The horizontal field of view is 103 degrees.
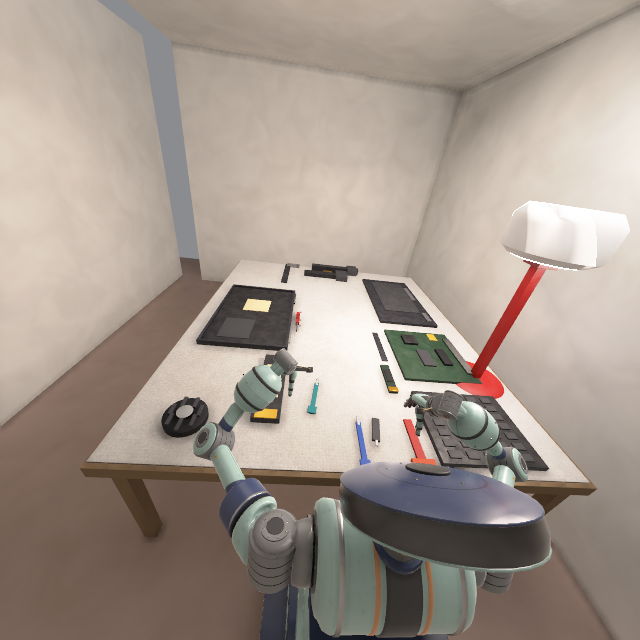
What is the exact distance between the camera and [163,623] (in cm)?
108.1

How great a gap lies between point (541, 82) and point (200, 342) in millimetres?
3044

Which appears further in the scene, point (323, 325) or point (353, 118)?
point (353, 118)

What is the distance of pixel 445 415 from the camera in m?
0.705

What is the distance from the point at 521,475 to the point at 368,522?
0.729m

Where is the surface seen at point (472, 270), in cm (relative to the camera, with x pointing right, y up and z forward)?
(147.3, 47.8, 244.7)

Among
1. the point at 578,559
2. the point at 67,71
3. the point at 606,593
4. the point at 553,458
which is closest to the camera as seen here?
the point at 553,458

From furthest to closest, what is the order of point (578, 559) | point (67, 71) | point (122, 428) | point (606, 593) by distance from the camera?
point (67, 71) → point (578, 559) → point (606, 593) → point (122, 428)

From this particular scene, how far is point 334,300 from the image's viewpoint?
2.287 m

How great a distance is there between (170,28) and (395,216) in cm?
300.6

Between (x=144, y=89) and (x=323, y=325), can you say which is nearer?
(x=323, y=325)

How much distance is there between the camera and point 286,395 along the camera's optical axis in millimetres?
1289

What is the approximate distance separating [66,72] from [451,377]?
139.18 inches

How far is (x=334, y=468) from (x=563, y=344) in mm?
1595

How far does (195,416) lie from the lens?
42.20 inches

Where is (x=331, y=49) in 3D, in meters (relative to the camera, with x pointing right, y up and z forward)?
(0.105, 2.467, 2.310)

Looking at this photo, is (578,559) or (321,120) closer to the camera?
(578,559)

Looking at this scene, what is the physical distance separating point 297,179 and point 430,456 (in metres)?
3.374

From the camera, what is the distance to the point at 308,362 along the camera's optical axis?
1.525m

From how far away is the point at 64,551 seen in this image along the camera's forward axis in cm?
123.1

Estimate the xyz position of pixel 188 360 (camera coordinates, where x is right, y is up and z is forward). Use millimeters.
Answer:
(-736, -227, 1418)

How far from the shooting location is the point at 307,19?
188.8 cm

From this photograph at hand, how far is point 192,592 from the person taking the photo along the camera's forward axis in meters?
1.167
